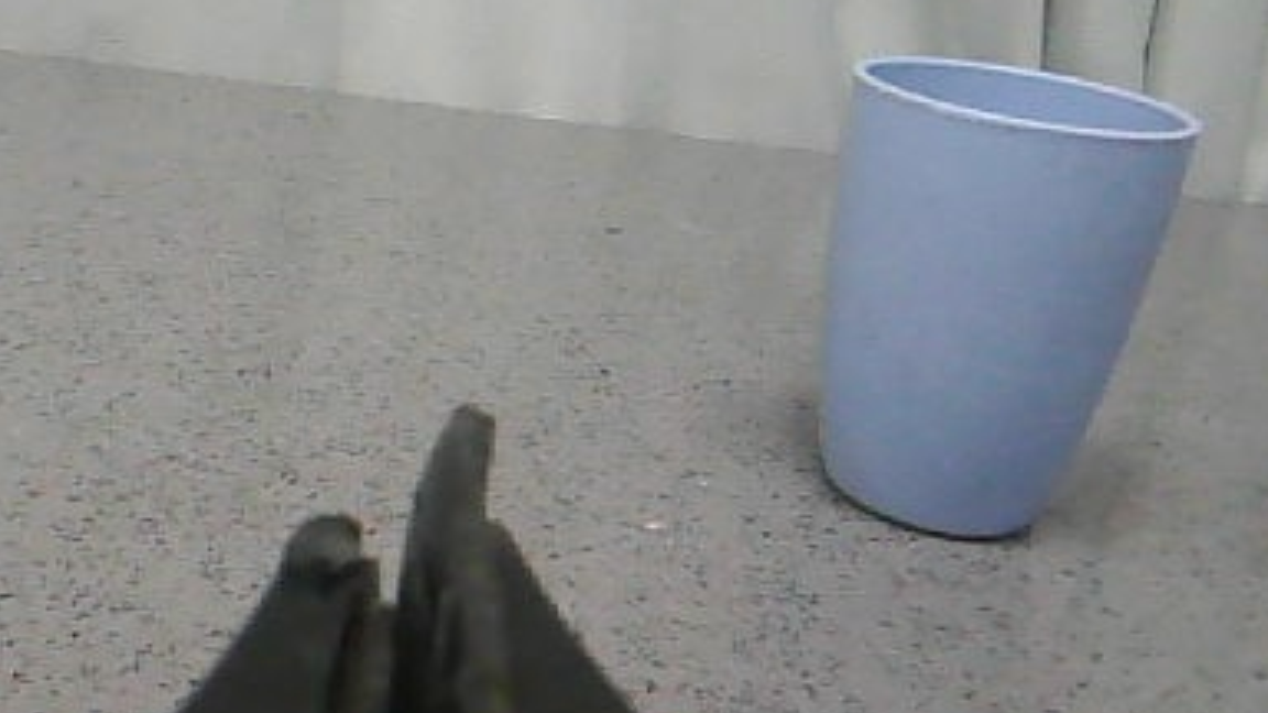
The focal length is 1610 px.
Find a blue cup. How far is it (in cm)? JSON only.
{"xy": [998, 295], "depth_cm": 36.5}
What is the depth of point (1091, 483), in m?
0.44
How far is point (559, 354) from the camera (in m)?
0.49
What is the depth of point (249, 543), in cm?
35.2
